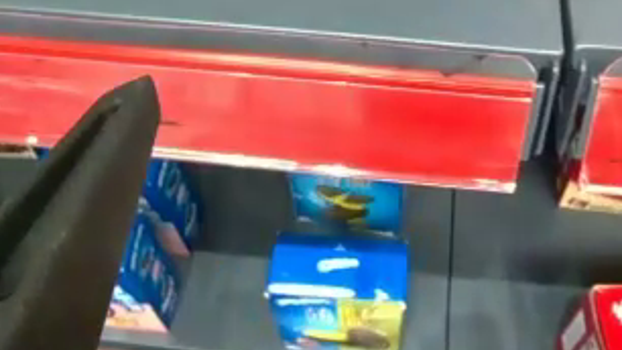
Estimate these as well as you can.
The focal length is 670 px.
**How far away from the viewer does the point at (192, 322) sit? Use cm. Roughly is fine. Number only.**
57

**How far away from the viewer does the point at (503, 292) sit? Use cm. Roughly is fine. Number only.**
57

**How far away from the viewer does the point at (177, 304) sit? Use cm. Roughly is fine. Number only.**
58

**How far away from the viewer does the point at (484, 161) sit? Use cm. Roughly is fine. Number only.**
21

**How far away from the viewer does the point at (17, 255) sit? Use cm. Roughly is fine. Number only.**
9

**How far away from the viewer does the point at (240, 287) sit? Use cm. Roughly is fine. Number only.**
58

